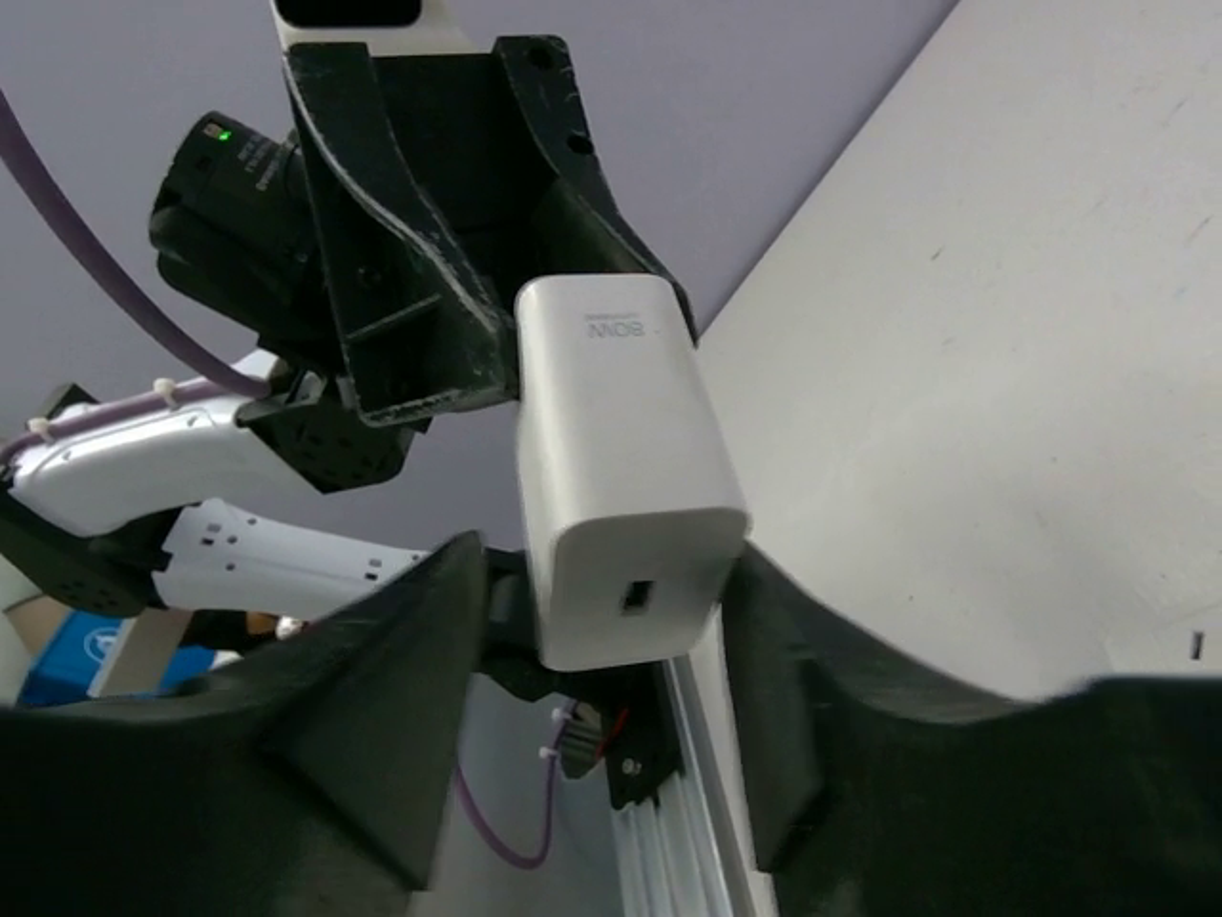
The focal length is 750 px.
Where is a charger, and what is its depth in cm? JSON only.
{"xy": [634, 507], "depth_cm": 10.9}
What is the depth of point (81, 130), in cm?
57.1
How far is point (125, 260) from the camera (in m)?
0.621
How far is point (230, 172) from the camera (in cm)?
25.7
